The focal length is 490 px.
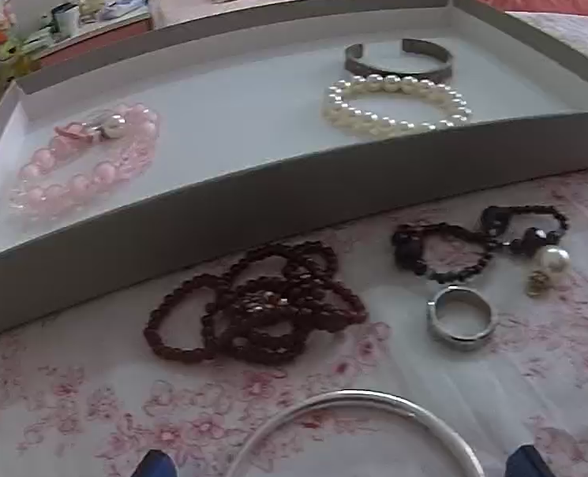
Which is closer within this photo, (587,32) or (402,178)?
(402,178)

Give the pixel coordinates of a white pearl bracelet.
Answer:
(396, 106)

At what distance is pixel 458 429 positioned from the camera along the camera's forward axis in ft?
0.38

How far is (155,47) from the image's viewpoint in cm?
30.3

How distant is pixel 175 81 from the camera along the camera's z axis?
0.30 metres

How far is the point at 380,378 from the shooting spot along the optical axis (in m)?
0.13

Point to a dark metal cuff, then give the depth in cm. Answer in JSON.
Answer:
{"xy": [400, 58], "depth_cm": 29.3}

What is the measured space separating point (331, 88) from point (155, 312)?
5.97 inches

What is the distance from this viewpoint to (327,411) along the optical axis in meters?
0.12

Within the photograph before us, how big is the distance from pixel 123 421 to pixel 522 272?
5.42 inches

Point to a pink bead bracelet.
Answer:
[84, 161]

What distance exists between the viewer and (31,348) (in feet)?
0.50

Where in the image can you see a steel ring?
(461, 318)

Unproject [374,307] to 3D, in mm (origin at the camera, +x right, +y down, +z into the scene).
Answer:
(25, 21, 149)

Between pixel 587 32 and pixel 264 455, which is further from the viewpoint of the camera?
pixel 587 32

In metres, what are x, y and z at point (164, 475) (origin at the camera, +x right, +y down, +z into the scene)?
(-0.031, 0.053, 0.100)

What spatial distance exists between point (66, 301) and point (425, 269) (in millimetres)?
124

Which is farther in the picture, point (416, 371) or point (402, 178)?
point (402, 178)

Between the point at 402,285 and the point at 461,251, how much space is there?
0.03 metres

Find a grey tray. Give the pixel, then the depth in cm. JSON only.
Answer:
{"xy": [266, 196], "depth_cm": 15.7}

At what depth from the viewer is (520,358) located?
12.9 cm

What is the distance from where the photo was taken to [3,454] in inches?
4.79
